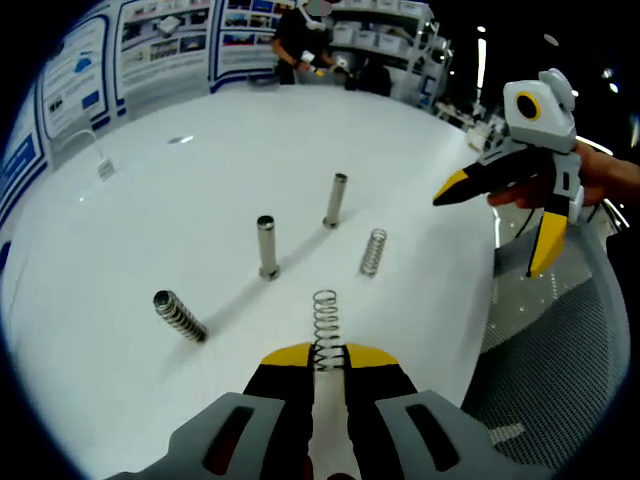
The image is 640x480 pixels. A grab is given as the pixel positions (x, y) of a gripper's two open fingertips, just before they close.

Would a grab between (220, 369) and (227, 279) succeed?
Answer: No

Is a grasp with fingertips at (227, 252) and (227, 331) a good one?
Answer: No

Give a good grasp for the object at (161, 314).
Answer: [[176, 355], [193, 290]]

